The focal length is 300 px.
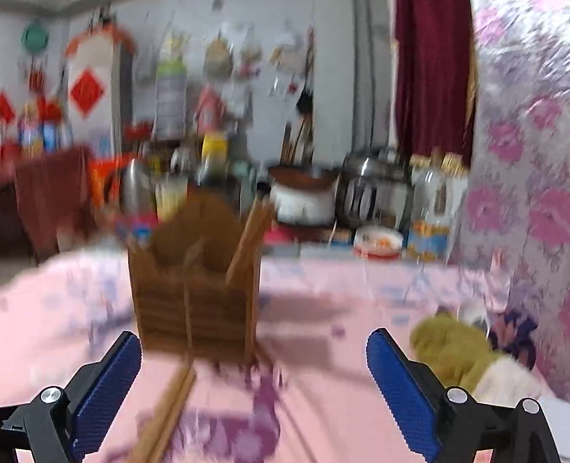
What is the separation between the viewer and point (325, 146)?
2232 millimetres

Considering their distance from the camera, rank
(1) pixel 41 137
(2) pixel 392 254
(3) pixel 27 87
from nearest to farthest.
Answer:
1. (2) pixel 392 254
2. (1) pixel 41 137
3. (3) pixel 27 87

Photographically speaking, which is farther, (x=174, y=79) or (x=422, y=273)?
(x=174, y=79)

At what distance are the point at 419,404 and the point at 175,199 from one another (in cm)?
102.6

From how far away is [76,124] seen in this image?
199.6 cm

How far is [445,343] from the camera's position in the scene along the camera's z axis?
29.7 cm

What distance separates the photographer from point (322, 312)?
1.492ft

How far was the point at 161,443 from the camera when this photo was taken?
0.642ft

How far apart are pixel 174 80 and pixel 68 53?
47.21 inches

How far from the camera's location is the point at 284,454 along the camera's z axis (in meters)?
0.204

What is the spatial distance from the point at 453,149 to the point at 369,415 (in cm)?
60.3

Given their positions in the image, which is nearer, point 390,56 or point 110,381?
point 110,381

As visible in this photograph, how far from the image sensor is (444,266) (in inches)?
23.38

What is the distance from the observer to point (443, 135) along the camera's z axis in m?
0.762

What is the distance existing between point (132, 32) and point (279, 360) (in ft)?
9.731

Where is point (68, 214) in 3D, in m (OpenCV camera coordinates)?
(-1.490, -0.146, 1.657)

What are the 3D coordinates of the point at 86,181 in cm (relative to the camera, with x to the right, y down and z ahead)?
(-143.4, -39.4, 179.9)

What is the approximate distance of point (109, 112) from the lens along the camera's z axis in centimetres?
198.3

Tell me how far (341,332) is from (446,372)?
16.8cm

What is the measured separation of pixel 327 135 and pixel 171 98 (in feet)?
3.979

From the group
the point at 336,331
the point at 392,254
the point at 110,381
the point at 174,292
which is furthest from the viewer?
the point at 392,254

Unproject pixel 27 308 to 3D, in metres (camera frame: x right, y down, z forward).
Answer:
(-0.448, 0.129, 0.359)

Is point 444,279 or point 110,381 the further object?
point 444,279
